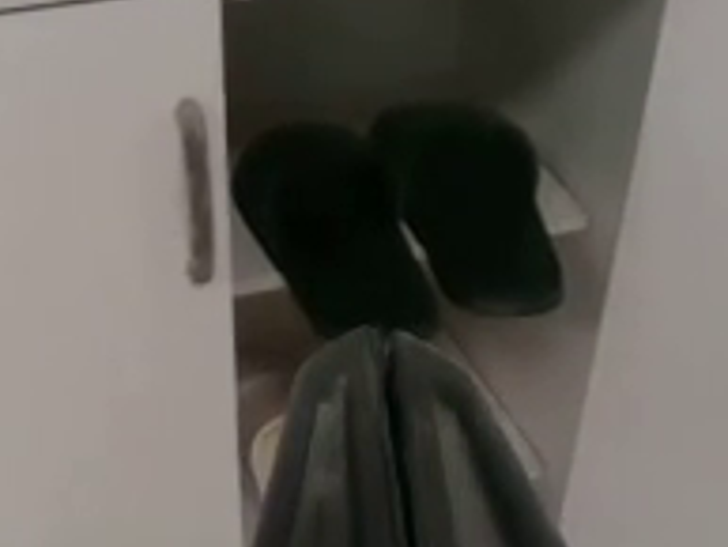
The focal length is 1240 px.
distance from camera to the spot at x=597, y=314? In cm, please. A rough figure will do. 74 centimetres
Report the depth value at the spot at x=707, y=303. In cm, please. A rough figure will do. 67 centimetres
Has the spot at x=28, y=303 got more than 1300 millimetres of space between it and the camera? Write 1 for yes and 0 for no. 0
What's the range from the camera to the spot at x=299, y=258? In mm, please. 675 millimetres
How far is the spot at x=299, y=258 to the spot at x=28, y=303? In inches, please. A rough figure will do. 7 inches
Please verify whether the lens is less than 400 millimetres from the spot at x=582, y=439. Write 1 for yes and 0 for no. 0
